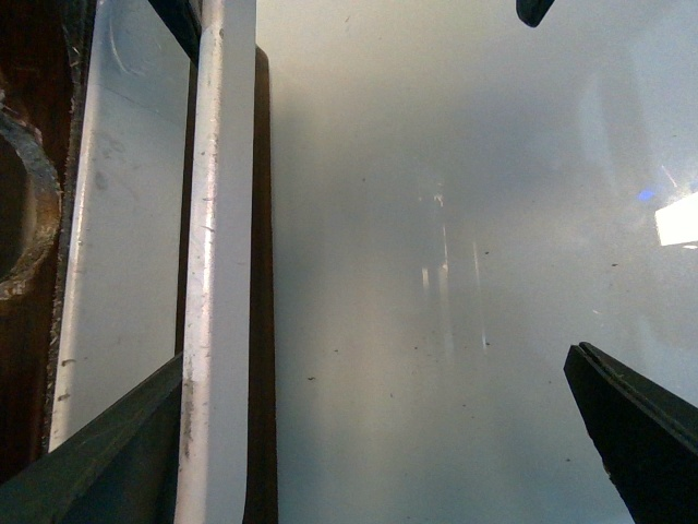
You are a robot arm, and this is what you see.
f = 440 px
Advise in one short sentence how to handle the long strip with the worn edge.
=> Grip it gently and avoid scraping its edge, which is already scuffed.
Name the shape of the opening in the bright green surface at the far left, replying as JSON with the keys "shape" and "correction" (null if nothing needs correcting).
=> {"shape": "rounded", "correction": "The surface around the opening is dark brown, not bright green."}
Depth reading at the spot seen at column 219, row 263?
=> 8.5 cm
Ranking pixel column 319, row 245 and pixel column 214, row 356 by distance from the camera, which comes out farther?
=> pixel column 319, row 245
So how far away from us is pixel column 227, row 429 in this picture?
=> 8.4 cm
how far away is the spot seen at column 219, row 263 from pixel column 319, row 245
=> 19.3 cm
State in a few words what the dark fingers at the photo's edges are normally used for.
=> Gripping and holding objects
